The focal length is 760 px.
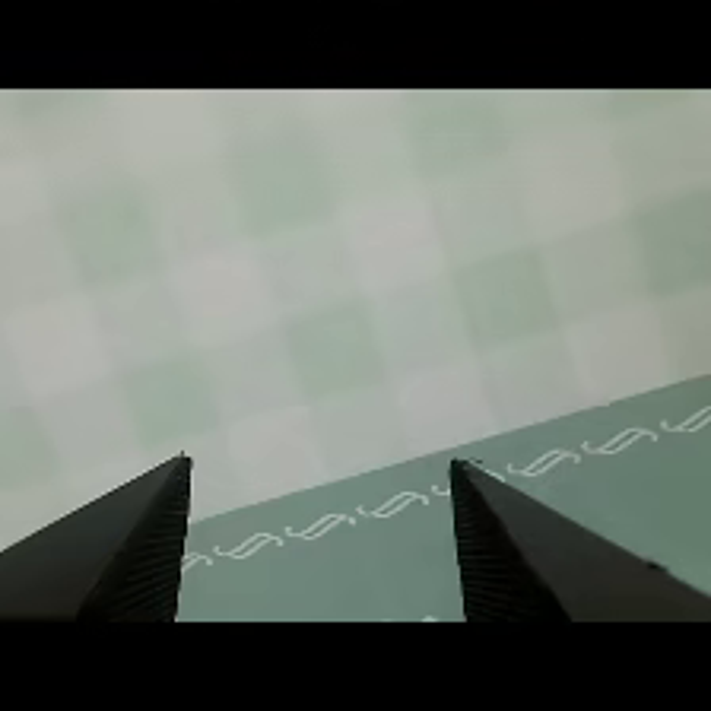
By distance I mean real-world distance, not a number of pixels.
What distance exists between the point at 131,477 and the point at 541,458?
0.187 meters

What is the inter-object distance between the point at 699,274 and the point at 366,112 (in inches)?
6.31

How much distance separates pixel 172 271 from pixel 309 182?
0.072 meters

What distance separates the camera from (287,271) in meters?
0.337

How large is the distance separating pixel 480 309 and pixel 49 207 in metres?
0.196

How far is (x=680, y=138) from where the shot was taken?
0.324 m

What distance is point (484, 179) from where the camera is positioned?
329mm

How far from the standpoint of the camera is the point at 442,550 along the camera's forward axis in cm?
35.1

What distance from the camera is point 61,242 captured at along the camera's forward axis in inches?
13.33

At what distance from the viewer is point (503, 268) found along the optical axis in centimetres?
33.3

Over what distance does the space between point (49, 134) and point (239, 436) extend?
0.514 feet

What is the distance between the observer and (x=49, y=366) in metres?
0.347

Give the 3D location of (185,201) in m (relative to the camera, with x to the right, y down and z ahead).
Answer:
(-0.064, -0.073, 0.334)

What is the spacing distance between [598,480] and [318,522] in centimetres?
12.8

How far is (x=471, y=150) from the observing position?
327 millimetres

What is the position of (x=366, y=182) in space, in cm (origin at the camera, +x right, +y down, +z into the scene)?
(1.5, -8.0, 33.1)

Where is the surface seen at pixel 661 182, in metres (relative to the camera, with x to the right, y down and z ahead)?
(0.141, -0.079, 0.326)

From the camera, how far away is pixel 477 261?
33.3cm
